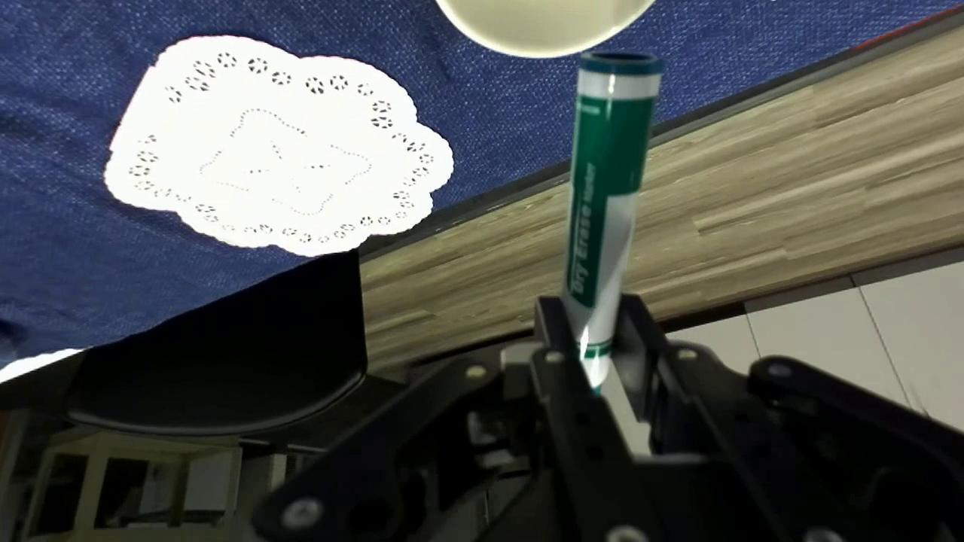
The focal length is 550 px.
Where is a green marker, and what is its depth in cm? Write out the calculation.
Position in the image: (605, 210)
Endpoints: (568, 214), (634, 223)
Span in the image = √((634 - 568)² + (223 - 214)²) = 67 px
True span ≈ 1.6 cm
Distance = focal length × true span / span in the image = 550 × 1.6 / 67 = 13.1 cm
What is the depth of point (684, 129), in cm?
168.9
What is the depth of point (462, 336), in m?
3.210
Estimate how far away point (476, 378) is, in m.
0.117
